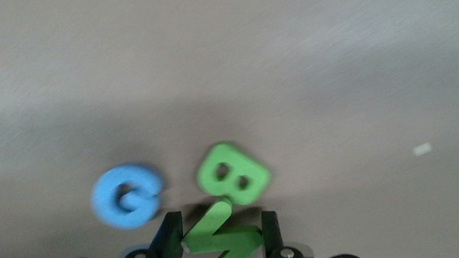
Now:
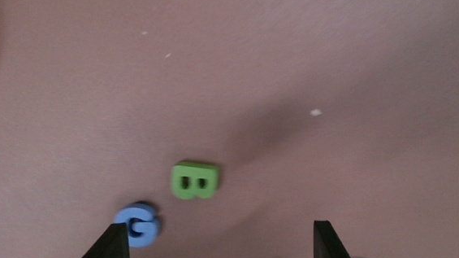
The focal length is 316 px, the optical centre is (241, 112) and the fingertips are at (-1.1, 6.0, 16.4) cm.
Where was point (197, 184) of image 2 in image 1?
[236, 182]
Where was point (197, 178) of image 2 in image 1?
[240, 175]
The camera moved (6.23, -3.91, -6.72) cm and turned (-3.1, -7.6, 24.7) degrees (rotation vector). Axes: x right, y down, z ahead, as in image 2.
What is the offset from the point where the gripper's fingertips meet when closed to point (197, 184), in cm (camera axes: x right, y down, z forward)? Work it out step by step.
In image 1: (236, 182)
Lens distortion: small
Corrected for the turn = (236, 182) rotated by (3.1, 7.6, -24.7) degrees = (303, 152)
Parallax in x = 303 - 197 = 106 px
Pixels from centre = 303 - 241 = 62 px
Depth = (focal length · move right - pixels from centre · move ahead) / parallax = (316 · 6.23 - 62 · (-6.72)) / 106 = (1968.68 - (-416.64)) / 106 = 2385.32 / 106 = 22.5 cm
Right of the camera = (x - centre x) · depth / focal length = (197 - 241) · 22.5 / 316 = -3.1 cm
Down from the camera = (y - centre y) · depth / focal length = (184 - 112) · 22.5 / 316 = 5.1 cm
From the fingertips = (right, down, depth) - fingertips = (-3.1, 5.1, 22.5) - (-1.1, 6.0, 16.4) = (-2.0, -0.9, 6.1) cm
Is that point where the fingertips would close? no
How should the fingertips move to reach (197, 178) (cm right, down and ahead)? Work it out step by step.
In image 1: (240, 175)
Lens distortion: small
Corrected for the turn = (240, 175) rotated by (3.1, 7.6, -24.7) degrees = (304, 144)
Parallax in x = 304 - 197 = 107 px
Pixels from centre = 304 - 241 = 63 px
Depth = (focal length · move right - pixels from centre · move ahead) / parallax = (316 · 6.23 - 63 · (-6.72)) / 107 = (1968.68 - (-423.36)) / 107 = 2392.04 / 107 = 22.4 cm
Right of the camera = (x - centre x) · depth / focal length = (197 - 241) · 22.4 / 316 = -3.1 cm
Down from the camera = (y - centre y) · depth / focal length = (178 - 112) · 22.4 / 316 = 4.7 cm
From the fingertips = (right, down, depth) - fingertips = (-3.1, 4.7, 22.4) - (-1.1, 6.0, 16.4) = (-2.0, -1.3, 6.0) cm
Is that point where the fingertips would close? no
